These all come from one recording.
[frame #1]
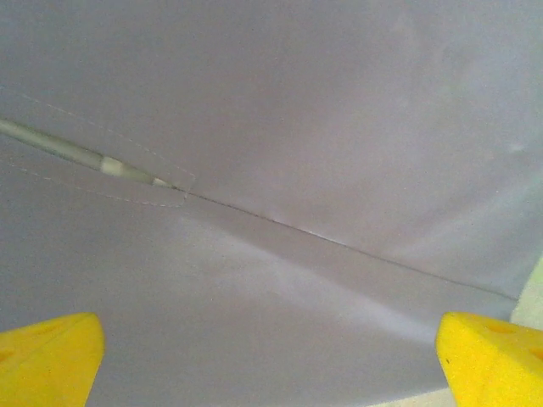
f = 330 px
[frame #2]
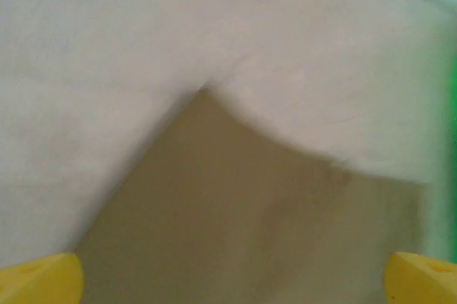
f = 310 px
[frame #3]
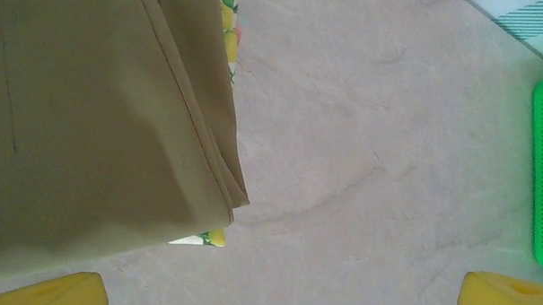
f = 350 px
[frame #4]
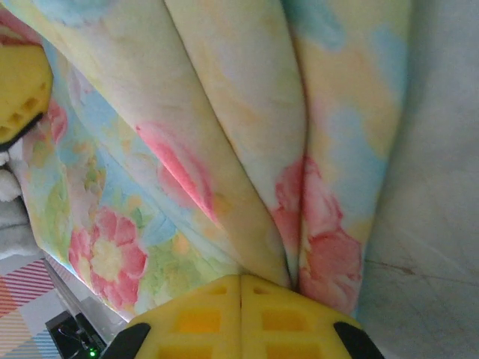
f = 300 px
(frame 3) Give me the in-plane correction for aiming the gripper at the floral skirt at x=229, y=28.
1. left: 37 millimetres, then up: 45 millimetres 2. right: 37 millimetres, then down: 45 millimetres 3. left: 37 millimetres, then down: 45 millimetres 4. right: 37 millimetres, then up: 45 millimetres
1
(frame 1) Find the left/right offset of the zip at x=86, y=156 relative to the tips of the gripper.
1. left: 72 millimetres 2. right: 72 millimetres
1
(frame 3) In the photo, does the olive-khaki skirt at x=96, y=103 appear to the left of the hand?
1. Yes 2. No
1
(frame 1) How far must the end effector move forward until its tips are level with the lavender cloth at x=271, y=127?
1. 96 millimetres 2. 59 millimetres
1
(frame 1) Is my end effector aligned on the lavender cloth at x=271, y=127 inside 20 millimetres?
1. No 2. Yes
1
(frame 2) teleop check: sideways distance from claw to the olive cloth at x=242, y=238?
Right: 9 millimetres
